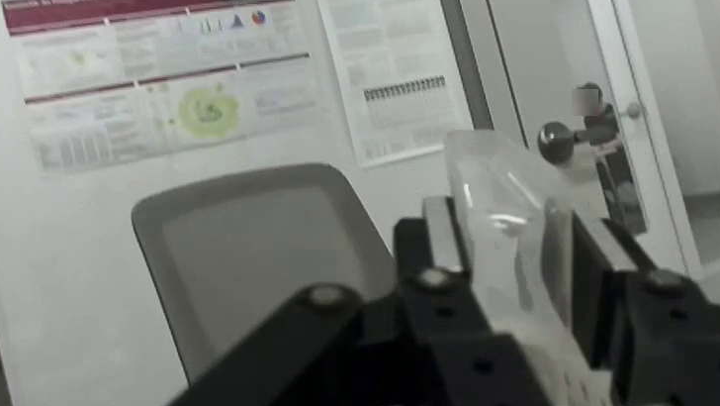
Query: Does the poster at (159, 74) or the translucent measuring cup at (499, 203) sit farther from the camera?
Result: poster
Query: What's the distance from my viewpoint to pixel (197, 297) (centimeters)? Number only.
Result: 104.5
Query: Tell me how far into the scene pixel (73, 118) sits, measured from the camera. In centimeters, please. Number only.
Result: 196.0
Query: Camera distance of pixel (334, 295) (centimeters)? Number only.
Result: 11.9
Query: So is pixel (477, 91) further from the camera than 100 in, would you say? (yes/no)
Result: no
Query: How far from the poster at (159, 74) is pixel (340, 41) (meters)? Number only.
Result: 0.548
